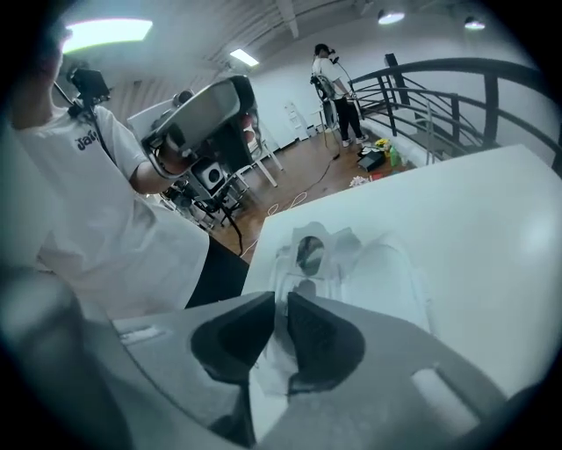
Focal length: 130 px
Operator: I need to know: is the spot at pixel (242, 193) nearer the camera than the spot at pixel (297, 188) is?
(1) No
(2) Yes
Robot: (1)
Operator: Tell me the distance from the camera to the spot at pixel (294, 144).
(1) 375cm
(2) 221cm
Robot: (1)
Operator: farther from camera: the spot at pixel (299, 188) than the spot at pixel (265, 119)?
(1) Yes
(2) No
Robot: (2)
Operator: Need to know the nearer one: the spot at pixel (221, 255) or the spot at pixel (295, 141).
(1) the spot at pixel (221, 255)
(2) the spot at pixel (295, 141)
Robot: (1)
Operator: The spot at pixel (295, 141) from the spot at pixel (221, 255), distance?
(1) 152cm
(2) 456cm
(3) 219cm
(4) 316cm
Robot: (2)
Operator: What's the as-the-crow-flies distance from the spot at pixel (297, 188) to the spot at pixel (299, 188)?
(1) 9cm
(2) 6cm
Robot: (2)
